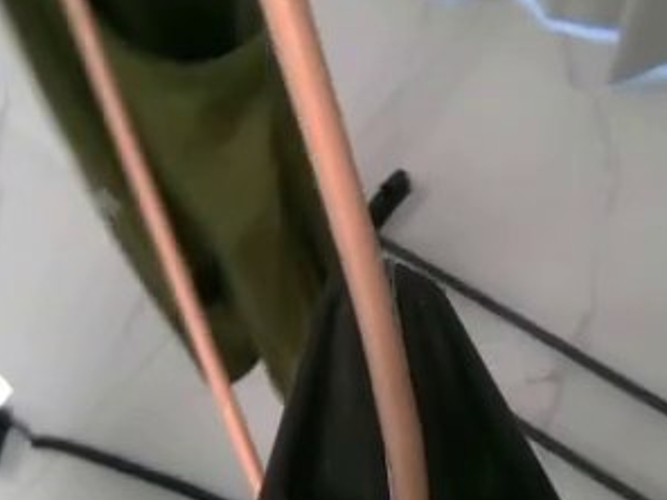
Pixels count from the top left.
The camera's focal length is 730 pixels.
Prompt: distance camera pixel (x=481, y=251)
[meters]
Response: 1.247 m

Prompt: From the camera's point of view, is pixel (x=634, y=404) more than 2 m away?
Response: no

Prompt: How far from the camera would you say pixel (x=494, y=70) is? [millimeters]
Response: 1425 mm

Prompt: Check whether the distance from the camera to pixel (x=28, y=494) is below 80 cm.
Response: no

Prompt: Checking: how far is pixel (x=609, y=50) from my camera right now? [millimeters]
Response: 1410 mm

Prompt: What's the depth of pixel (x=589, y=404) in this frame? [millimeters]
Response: 1102 mm

